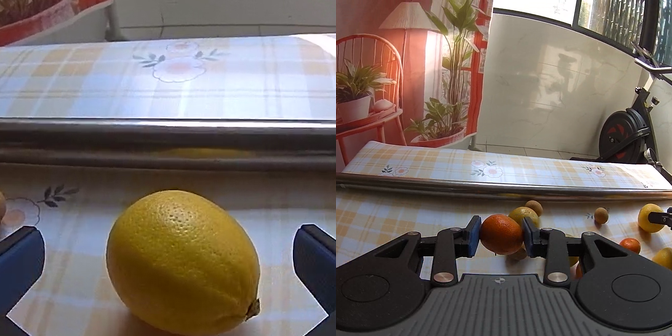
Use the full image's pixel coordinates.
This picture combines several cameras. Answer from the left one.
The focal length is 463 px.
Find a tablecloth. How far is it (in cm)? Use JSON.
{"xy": [312, 76], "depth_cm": 31.7}
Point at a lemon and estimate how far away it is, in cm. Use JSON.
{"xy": [184, 263], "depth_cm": 15.0}
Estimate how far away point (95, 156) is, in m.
0.25
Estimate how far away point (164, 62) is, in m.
0.35
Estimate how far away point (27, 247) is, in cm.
12.1
